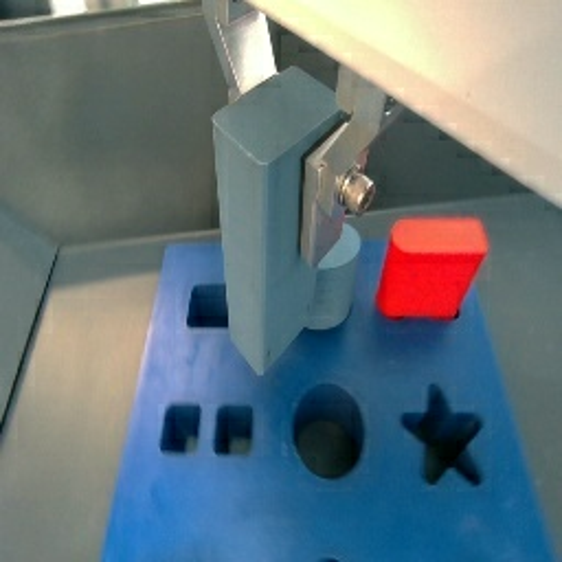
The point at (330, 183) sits 12.0 centimetres from the camera.
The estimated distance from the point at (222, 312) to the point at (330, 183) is 17.2 centimetres.
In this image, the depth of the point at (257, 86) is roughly 12.5 centimetres.
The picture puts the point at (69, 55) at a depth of 26.8 centimetres.
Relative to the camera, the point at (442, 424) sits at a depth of 21.0 centimetres.
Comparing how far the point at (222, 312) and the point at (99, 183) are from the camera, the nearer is the point at (222, 312).
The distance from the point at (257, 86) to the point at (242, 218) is 3.7 centimetres.
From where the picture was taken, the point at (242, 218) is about 12.9 centimetres away.
